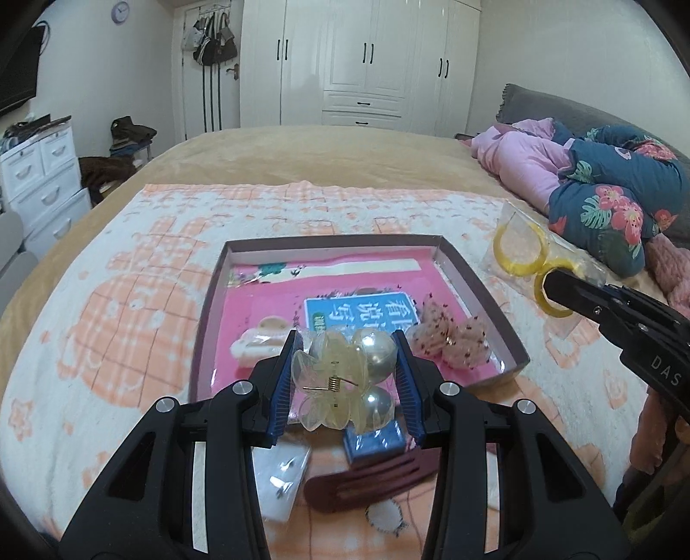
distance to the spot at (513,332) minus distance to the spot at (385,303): -6.8 centimeters
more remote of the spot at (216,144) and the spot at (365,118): The spot at (365,118)
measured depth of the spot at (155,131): 153.9 centimeters
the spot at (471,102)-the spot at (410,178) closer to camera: The spot at (410,178)
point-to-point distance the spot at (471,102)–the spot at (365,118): 122.0 centimeters
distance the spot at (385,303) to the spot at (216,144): 108.2 centimeters
